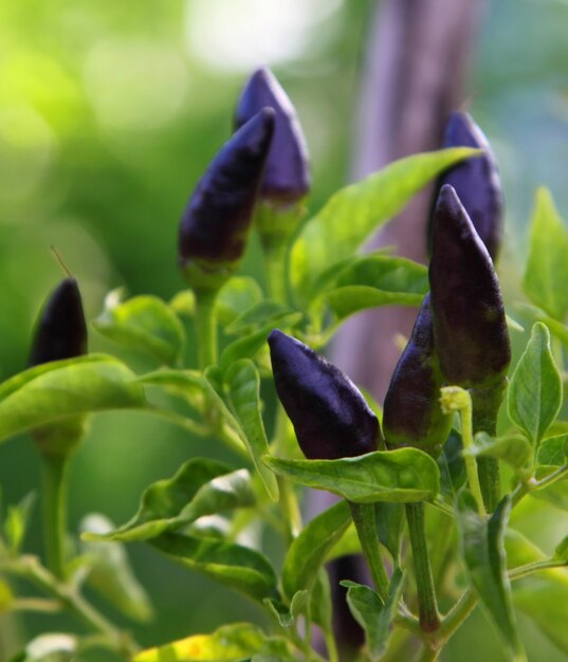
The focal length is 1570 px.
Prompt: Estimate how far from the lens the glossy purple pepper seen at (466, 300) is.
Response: Around 0.261 metres

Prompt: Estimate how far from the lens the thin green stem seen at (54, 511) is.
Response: Around 0.342 metres

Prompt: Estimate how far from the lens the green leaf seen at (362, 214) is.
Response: Around 0.338 metres

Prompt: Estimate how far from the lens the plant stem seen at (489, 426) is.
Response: Around 0.278 metres

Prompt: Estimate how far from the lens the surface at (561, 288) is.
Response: Around 0.330 metres

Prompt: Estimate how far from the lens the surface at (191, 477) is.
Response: Around 0.305 metres

